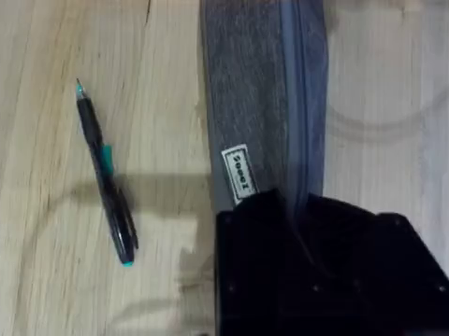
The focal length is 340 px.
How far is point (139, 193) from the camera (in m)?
0.260
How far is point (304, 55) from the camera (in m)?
0.173
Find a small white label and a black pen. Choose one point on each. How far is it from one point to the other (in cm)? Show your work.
Small white label: pixel (238, 175), depth ≈ 20.0 cm
Black pen: pixel (106, 175), depth ≈ 25.5 cm
Offset in the image plane ≈ 9.4 cm
Depth offset = 25.5 - 20.0 = 5.5 cm
Straight-line distance = √(offset in the image plane² + depth offset²) = √(9.4² + 5.5²) = 10.9 cm
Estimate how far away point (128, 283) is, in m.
0.252
